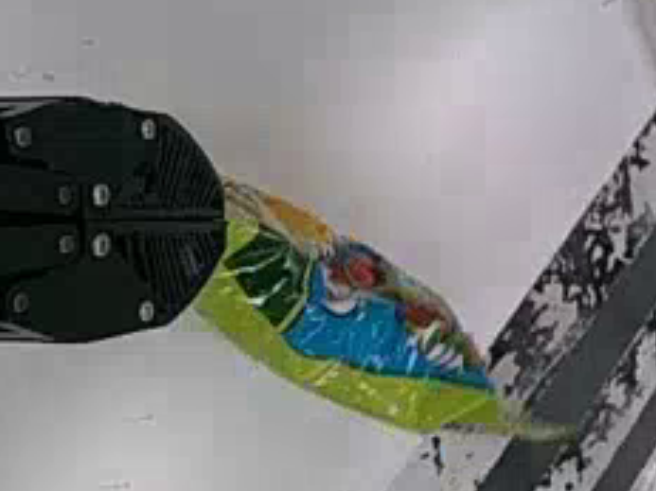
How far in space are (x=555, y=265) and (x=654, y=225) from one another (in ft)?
1.788

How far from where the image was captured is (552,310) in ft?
6.111

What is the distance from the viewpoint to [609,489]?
248.3 cm

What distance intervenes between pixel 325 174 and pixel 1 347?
0.194 m

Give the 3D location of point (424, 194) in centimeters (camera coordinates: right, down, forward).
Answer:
(7.1, -3.7, 44.1)

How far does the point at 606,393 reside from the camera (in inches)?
87.51

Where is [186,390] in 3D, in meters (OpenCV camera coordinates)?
(-0.083, 0.086, 0.390)

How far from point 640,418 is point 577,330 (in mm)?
797

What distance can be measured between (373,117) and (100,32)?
16.6cm

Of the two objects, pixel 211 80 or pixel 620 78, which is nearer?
pixel 211 80

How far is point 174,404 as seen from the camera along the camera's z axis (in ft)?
1.279

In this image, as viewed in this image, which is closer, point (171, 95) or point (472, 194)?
point (171, 95)

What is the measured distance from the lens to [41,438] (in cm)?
35.5

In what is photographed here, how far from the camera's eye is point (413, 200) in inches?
17.20

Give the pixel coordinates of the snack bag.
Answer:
(350, 319)

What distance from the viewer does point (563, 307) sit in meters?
1.891

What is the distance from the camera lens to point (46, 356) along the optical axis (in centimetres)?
34.2

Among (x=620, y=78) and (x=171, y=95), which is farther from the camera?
(x=620, y=78)
